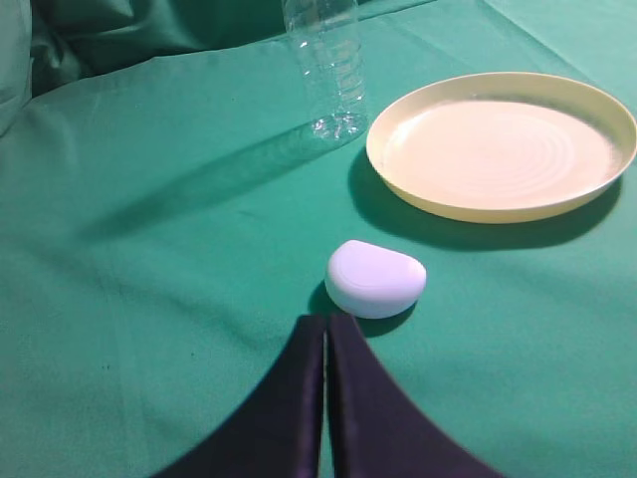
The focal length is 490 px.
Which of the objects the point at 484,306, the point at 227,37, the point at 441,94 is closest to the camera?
the point at 484,306

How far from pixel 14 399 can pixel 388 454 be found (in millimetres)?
331

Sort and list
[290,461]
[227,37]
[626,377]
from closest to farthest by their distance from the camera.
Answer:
[290,461]
[626,377]
[227,37]

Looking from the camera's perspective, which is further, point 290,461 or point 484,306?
point 484,306

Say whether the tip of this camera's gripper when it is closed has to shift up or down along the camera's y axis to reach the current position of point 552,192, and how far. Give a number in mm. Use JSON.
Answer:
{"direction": "up", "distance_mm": 52}

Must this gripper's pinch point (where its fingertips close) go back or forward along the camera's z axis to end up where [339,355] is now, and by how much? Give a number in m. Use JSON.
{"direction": "back", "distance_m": 0.026}

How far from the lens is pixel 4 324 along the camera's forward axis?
1.191 feet

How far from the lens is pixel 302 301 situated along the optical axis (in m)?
0.313

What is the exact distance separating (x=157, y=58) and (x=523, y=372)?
61.8cm

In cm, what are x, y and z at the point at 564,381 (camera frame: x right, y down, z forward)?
(11.8, 7.6, 23.6)

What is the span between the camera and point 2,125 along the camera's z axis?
23.22 inches

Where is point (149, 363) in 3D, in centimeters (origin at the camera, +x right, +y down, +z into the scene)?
(-10.5, 8.8, 30.8)

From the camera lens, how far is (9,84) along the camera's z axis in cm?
60.0

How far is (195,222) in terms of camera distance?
40.2cm

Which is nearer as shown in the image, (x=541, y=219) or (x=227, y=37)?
(x=541, y=219)

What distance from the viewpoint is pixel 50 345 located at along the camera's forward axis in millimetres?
341

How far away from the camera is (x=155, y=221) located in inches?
16.34

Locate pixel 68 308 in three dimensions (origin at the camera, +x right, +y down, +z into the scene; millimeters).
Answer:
(-184, 63, 363)

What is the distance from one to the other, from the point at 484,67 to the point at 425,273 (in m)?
0.273

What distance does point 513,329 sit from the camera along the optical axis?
26.4 centimetres

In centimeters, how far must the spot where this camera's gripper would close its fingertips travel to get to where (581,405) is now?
16.6

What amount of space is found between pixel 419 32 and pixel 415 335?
0.408 m

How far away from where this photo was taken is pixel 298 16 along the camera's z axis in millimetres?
388

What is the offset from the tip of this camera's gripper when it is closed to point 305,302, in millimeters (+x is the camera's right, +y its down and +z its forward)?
(-11, 19, 192)

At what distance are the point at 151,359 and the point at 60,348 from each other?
76mm

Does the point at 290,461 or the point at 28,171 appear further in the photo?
the point at 28,171

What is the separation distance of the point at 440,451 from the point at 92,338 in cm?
32.4
